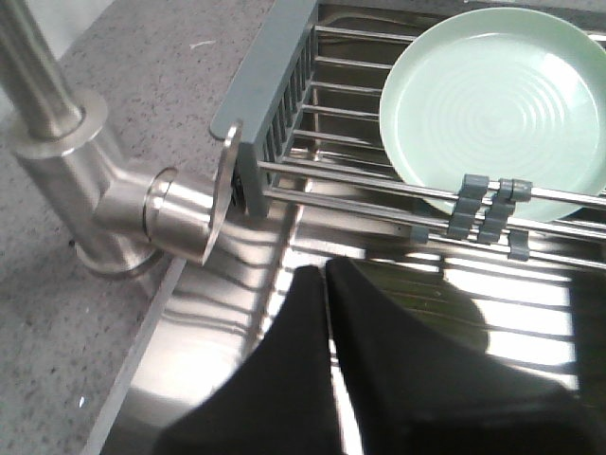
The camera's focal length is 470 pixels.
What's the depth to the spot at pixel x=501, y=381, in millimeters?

56 mm

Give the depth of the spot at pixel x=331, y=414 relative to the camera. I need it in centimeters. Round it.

7 cm

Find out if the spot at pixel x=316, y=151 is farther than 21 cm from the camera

yes

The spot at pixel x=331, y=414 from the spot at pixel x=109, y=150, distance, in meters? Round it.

0.16 m

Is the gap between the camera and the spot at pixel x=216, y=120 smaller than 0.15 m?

no

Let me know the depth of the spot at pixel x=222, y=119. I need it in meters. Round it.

0.30 m

